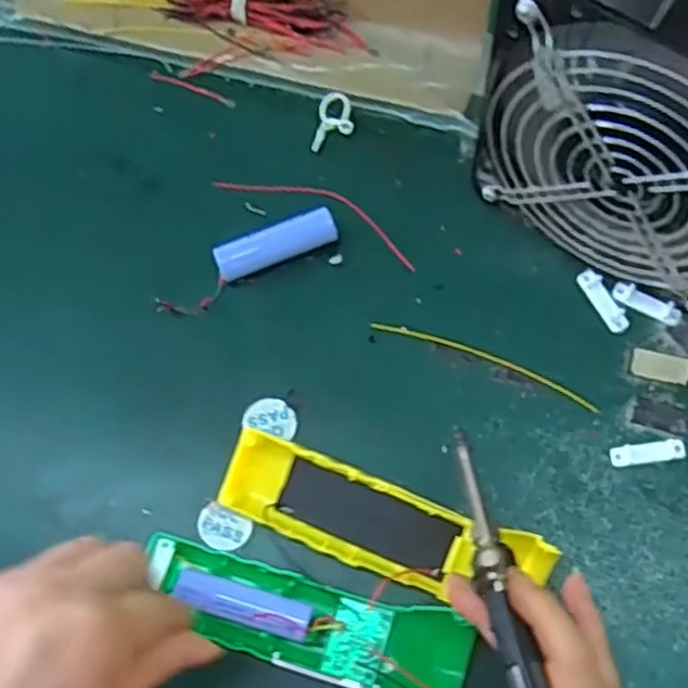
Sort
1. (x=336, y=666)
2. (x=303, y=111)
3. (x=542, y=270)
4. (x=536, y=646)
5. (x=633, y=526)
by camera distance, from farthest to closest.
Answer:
(x=303, y=111) > (x=542, y=270) > (x=633, y=526) > (x=336, y=666) > (x=536, y=646)

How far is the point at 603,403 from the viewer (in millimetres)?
401

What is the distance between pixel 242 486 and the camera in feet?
1.257

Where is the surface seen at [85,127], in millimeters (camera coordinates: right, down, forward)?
(-150, -121, 490)

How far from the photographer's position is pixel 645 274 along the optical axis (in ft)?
1.309

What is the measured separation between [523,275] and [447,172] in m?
0.075

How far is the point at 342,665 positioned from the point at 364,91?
1.061 ft

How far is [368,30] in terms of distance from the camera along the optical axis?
48.7cm

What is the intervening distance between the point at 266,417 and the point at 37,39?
0.929 feet

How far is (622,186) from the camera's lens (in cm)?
36.3

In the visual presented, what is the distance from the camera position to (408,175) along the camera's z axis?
1.509 feet

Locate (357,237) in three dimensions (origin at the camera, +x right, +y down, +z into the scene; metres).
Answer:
(0.008, -0.055, 0.440)

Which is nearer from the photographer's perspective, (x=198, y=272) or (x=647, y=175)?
(x=647, y=175)

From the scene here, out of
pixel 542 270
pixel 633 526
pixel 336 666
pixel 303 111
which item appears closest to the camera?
pixel 336 666

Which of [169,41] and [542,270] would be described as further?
[169,41]

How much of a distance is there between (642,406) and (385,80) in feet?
0.779

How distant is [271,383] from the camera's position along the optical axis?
41.9 centimetres

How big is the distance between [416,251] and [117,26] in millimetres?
232

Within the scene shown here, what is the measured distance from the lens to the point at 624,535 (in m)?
0.375

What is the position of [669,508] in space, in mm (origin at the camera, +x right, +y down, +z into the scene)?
(165, 84, 378)

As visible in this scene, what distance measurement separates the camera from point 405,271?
0.434m

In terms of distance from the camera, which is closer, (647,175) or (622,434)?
(647,175)

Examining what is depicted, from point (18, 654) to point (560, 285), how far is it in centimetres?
31.7
